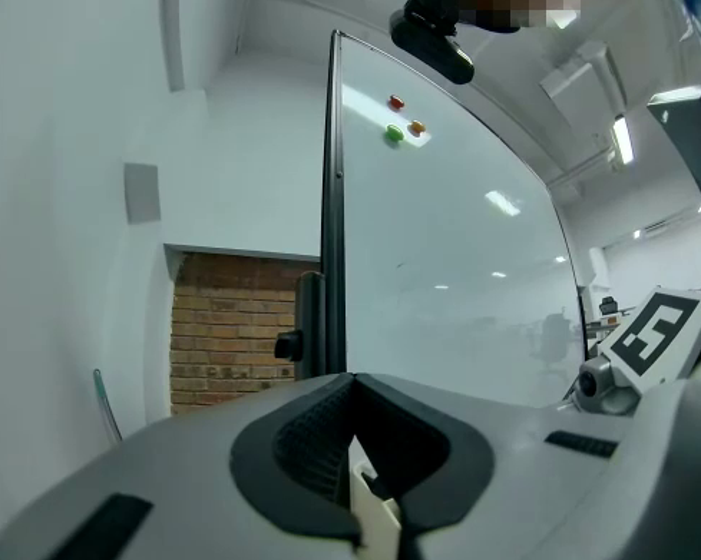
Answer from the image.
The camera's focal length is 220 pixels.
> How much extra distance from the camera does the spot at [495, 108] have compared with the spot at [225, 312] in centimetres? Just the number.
71
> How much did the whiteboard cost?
I can't tell what the whiteboard cost from a photo.
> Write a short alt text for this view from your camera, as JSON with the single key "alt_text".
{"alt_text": "Wide-angle view past dark gripper fingers towards a tall whiteboard in a white-walled room"}
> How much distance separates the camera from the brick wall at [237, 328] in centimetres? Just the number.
88
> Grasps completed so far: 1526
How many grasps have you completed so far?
I've completed 1526 grasps so far.
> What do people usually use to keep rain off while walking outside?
An umbrella or a raincoat
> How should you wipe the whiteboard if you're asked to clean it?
Gently, with a soft, dry cloth
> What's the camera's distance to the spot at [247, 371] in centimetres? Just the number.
85
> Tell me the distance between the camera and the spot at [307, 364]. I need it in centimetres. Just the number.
15
